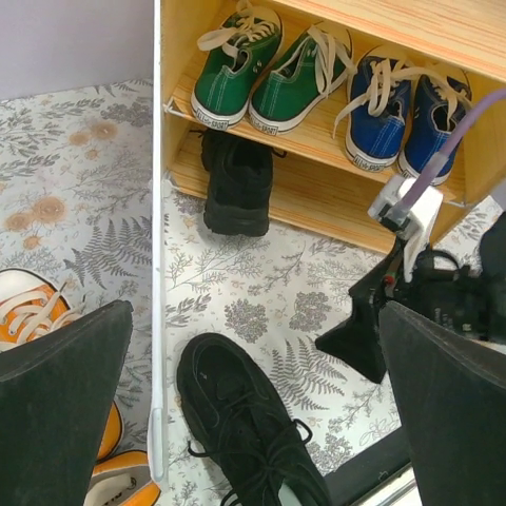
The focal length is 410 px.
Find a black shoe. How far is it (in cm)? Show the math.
Location: (234, 410)
Opposite edges: (204, 457), (283, 408)
Size in the image = sqrt((283 - 204)^2 + (457 - 408)^2) = 93 px
Actual size: about 9.5 cm
Distance from the camera = focal length * actual size / size in the image = 410 * 9.5 / 93 = 41.9 cm
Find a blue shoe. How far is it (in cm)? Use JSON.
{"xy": [380, 90], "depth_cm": 50.9}
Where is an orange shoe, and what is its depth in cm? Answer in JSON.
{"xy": [121, 480], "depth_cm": 38.9}
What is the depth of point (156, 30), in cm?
30.2
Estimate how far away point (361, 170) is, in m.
0.514
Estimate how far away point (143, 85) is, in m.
0.731
